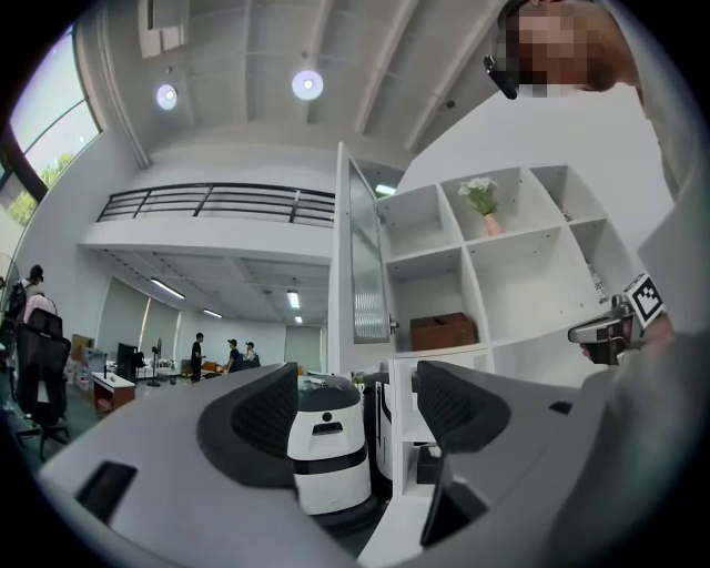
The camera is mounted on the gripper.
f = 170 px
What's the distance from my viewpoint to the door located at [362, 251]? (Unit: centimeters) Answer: 40.7 cm
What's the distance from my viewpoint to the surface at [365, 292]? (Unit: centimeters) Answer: 37.0 cm
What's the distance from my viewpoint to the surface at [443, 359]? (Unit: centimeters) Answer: 41.5 cm
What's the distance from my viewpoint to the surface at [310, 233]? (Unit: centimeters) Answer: 206.2 cm
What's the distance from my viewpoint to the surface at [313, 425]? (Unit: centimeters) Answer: 68.6 cm
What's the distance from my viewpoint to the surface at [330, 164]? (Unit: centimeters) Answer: 292.7 cm
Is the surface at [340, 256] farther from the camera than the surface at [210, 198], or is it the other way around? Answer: the surface at [210, 198]
